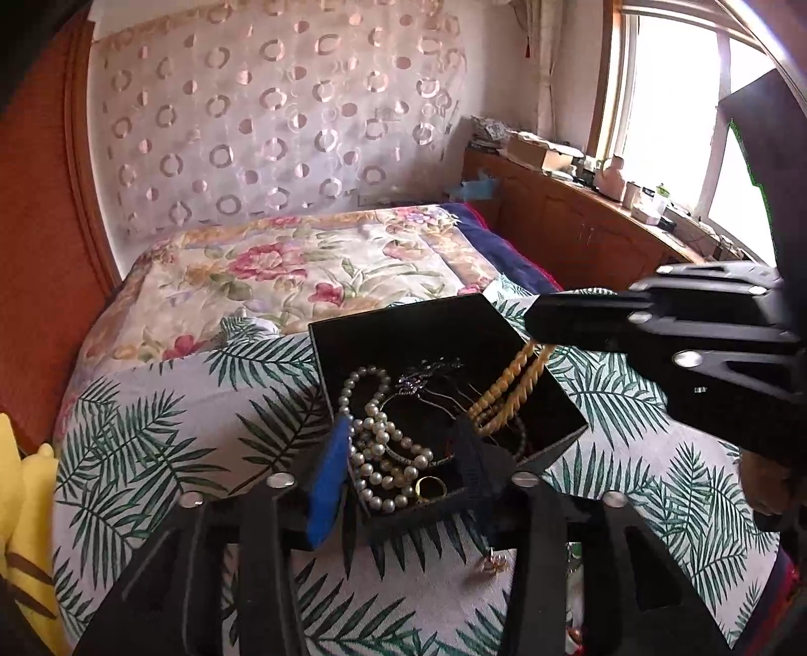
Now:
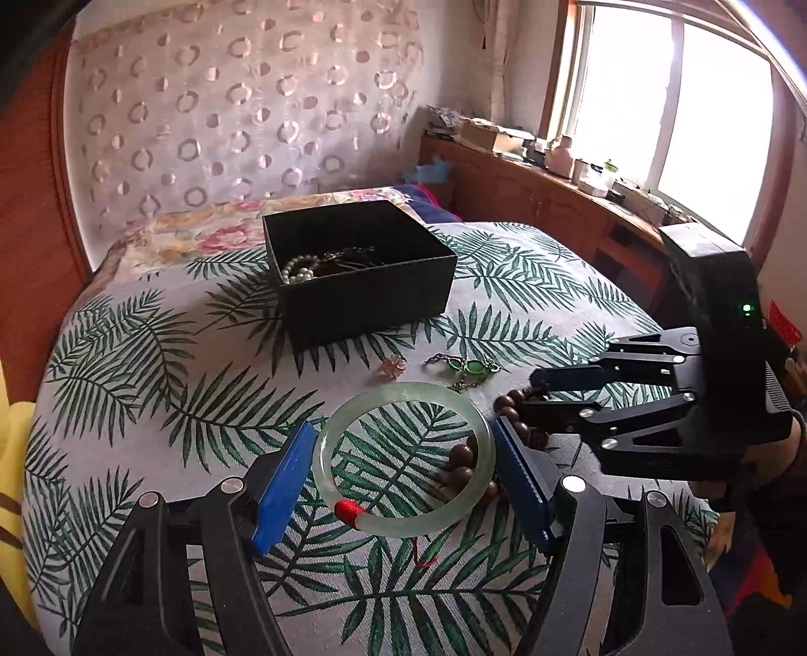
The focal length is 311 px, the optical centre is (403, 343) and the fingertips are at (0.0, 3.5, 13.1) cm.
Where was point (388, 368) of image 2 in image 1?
[489, 564]
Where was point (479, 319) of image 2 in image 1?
[584, 470]
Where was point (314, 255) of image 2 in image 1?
[381, 367]
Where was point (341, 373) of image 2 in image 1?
[433, 572]
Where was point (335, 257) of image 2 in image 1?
[415, 391]
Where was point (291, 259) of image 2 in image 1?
[350, 375]
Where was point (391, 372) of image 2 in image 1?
[491, 568]
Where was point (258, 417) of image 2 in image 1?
[337, 628]
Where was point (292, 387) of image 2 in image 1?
[374, 594]
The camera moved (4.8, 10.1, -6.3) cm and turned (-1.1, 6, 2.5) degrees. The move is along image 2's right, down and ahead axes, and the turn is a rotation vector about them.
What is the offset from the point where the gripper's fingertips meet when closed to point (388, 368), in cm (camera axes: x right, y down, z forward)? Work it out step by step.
Same point in image 1: (489, 564)
Lens distortion: too large to triangulate
Depth by eye ≈ 20.1 cm
Right of the camera = (x - centre x) · depth / focal length = (388 - 403) · 20.1 / 311 = -1.0 cm
Down from the camera = (y - centre y) · depth / focal length = (368 - 343) · 20.1 / 311 = 1.6 cm
Offset = (right, down, depth) - fingertips = (-1.0, 1.6, 20.1) - (0.0, 3.5, 13.1) = (-1.0, -1.9, 7.0) cm
Would closing now pinch that exact spot? no
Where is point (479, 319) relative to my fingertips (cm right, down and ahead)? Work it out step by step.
Same point in image 1: (584, 470)
Lens distortion: too large to triangulate
Depth by eye ≈ 25.7 cm
Right of the camera = (x - centre x) · depth / focal length = (479 - 403) · 25.7 / 311 = 6.3 cm
Down from the camera = (y - centre y) · depth / focal length = (319 - 343) · 25.7 / 311 = -2.0 cm
Offset = (right, down, depth) - fingertips = (6.3, -2.0, 25.7) - (0.0, 3.5, 13.1) = (6.3, -5.5, 12.6) cm
Would closing now pinch that exact spot? no
